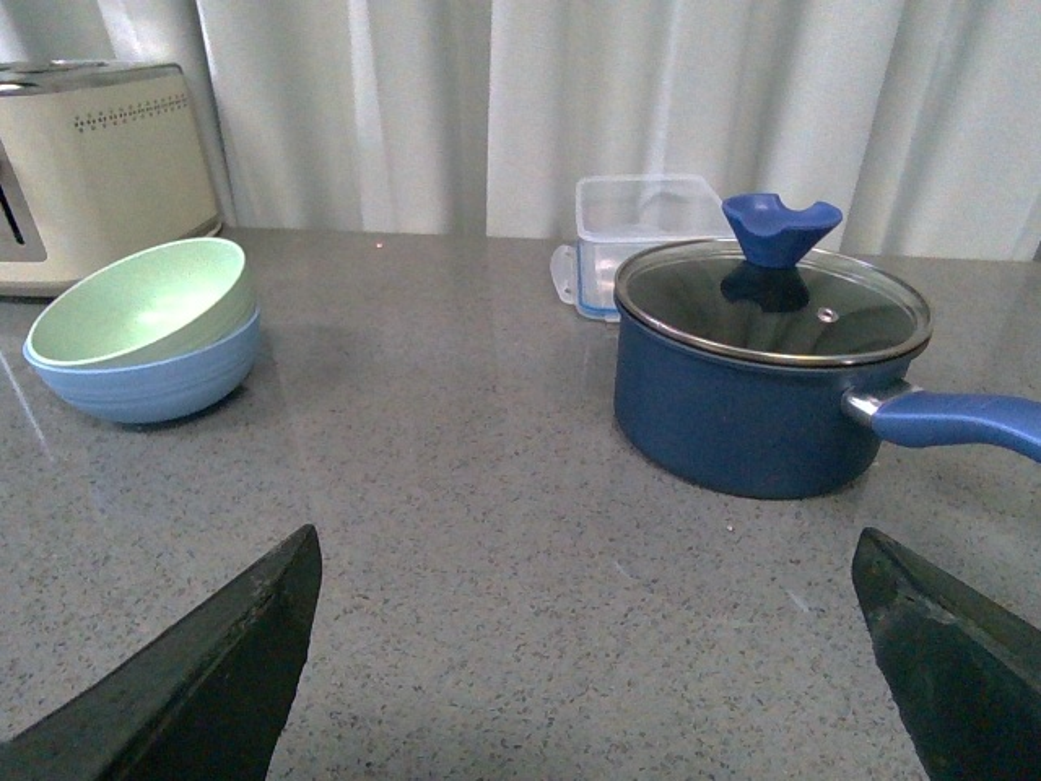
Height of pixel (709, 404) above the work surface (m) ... 0.06
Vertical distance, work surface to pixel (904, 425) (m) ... 0.07
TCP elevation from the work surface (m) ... 0.15
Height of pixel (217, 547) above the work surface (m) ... 0.00
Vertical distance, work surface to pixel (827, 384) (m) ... 0.08
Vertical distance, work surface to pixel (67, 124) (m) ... 0.15
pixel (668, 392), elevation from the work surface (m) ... 0.05
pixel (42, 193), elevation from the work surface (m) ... 0.10
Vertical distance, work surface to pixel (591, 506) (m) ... 0.00
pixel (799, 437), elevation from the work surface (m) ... 0.04
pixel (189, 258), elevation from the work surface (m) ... 0.08
